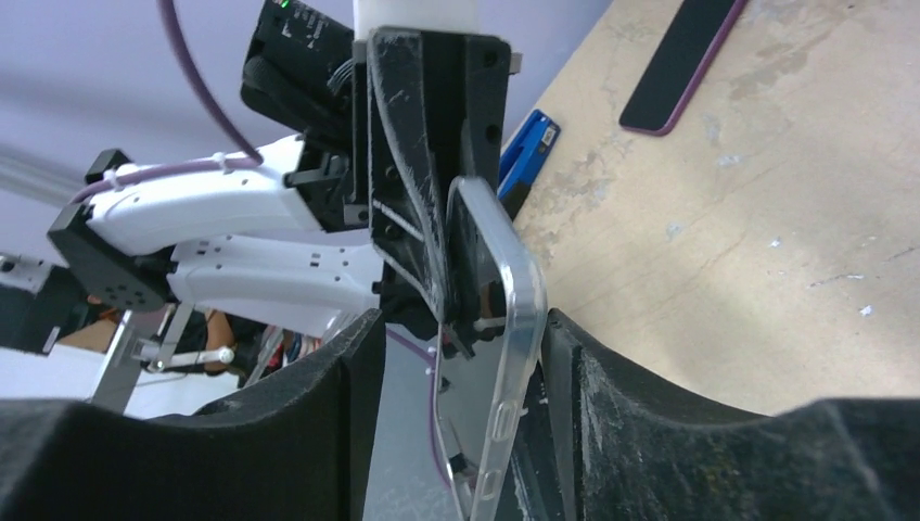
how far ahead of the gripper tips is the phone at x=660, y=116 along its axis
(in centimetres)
~30.6 centimetres
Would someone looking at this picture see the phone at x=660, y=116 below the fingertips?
no
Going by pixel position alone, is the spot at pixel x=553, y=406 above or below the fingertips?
below
